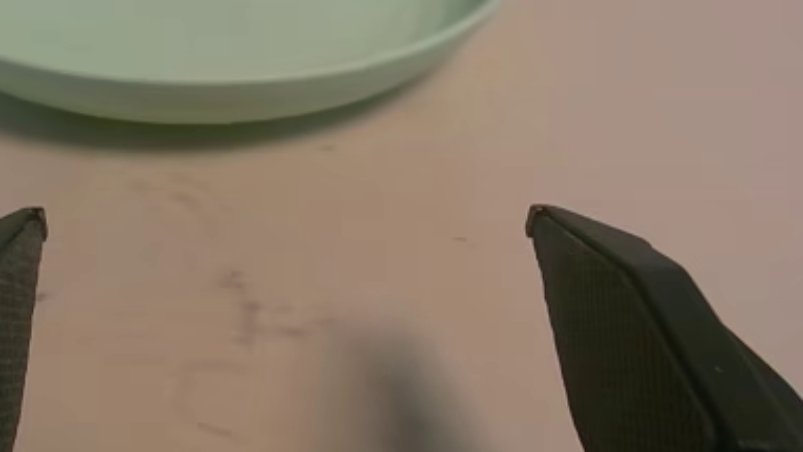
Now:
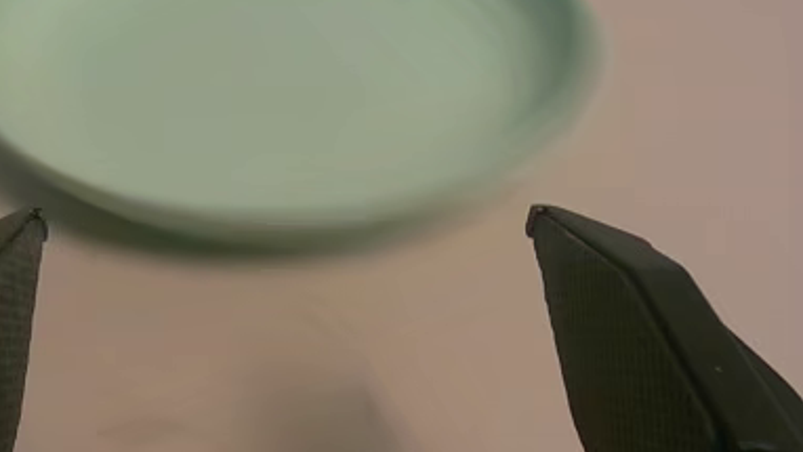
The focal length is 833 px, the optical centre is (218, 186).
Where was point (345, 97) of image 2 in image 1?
[259, 2]
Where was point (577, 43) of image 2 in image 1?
out of view
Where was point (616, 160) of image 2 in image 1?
[529, 76]
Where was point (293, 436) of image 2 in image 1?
[164, 307]
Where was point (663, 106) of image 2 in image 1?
[581, 32]
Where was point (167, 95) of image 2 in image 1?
out of view
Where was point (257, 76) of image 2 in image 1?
out of view
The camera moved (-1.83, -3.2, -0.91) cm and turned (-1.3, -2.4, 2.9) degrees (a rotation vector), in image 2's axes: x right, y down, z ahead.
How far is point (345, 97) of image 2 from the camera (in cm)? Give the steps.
Match in image 1: (259, 2)
Lens distortion: small
With the camera's turn undone = (259, 2) rotated by (1.3, 2.4, -2.9) degrees = (284, -21)
Parallax in y = -21 - 97 = -118 px
Pixels from centre = -21 - 186 = -207 px
Depth = (focal length · move down - pixels from centre · move ahead) / parallax = (833 · (-3.2) - (-207) · (-0.91)) / (-118) = (-2665.6 - 188.37) / (-118) = -2853.97 / (-118) = 24.2 cm
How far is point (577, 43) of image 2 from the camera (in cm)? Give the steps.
Match in image 1: out of view, so can't triangulate
Estimated depth ≈ 23.1 cm
